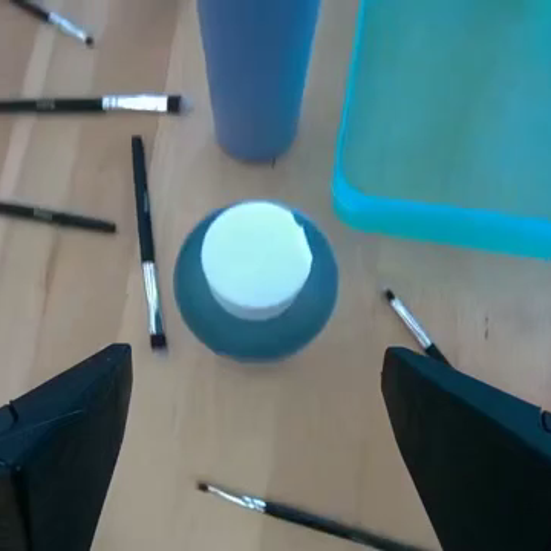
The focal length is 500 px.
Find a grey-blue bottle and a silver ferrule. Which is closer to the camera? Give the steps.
Grey-blue bottle: at (257, 31), depth ≈ 18.4 cm
Silver ferrule: at (146, 101), depth ≈ 30.8 cm
Compare the depths: 18.4 < 30.8
Closer to the camera: grey-blue bottle
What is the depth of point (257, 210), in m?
0.123
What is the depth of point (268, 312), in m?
0.124
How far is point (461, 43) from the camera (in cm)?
30.2
